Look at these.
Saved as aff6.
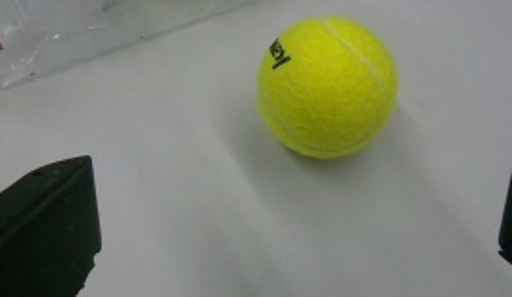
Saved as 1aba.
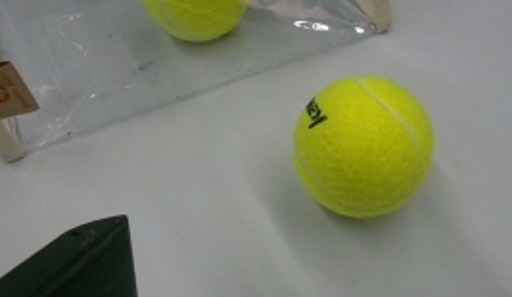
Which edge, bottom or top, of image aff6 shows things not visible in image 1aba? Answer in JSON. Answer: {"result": "bottom"}
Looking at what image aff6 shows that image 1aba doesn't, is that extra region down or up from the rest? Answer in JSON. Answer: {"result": "down"}
